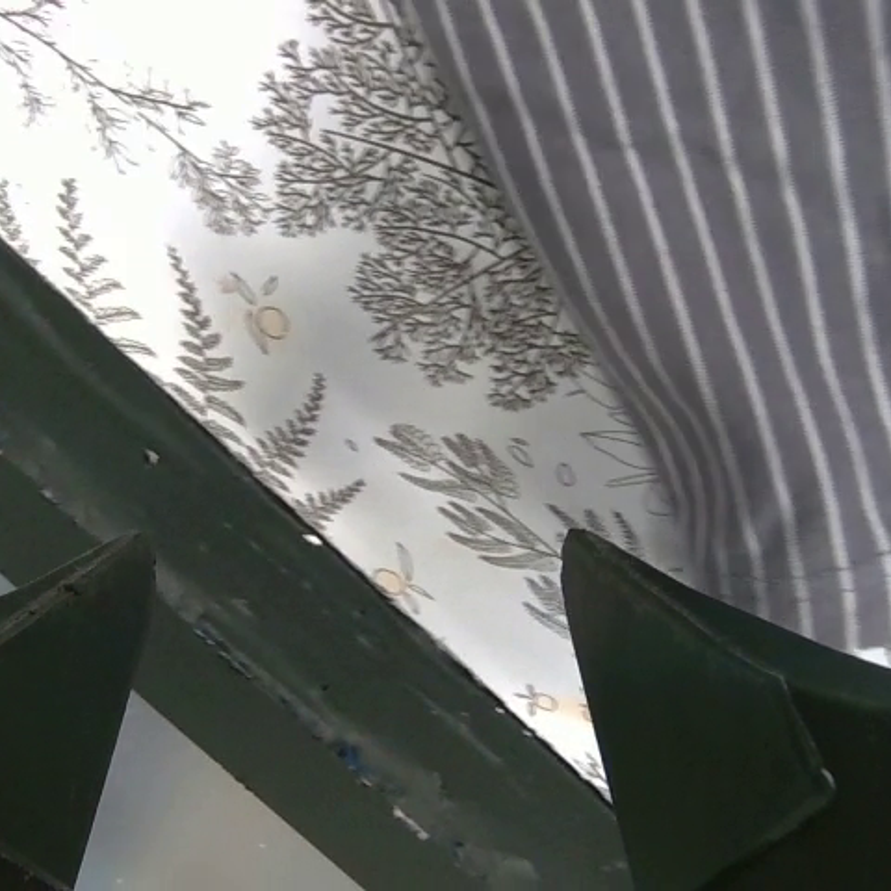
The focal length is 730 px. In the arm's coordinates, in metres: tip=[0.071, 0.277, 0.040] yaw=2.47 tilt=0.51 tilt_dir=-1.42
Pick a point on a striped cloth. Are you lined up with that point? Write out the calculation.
Striped cloth: at (728, 175)
Going straight down, the gripper lands at: (404, 479)
Offset right in the image ≈ 0.054 m
Offset up in the image ≈ 0.071 m
Image right, in the arm's axes = (cos(yaw), sin(yaw)) = (cos(2.47), sin(2.47)) = (-0.783, 0.622)
Image up, in the arm's axes = (-sin(yaw), cos(yaw)) = (-0.622, -0.783)
Move = offset right * image right + offset up * image up = 0.054 * (-0.783, 0.622) + 0.071 * (-0.622, -0.783) = (-0.086, -0.022) m
Target = tip + move = (0.071, 0.277) + (-0.086, -0.022) = (-0.015, 0.255) m
Length of the move = sqrt((-0.086)^2 + (-0.022)^2) = 0.089 m
Lined up (within 0.02 m)? 0.089 >= 0.02, so no
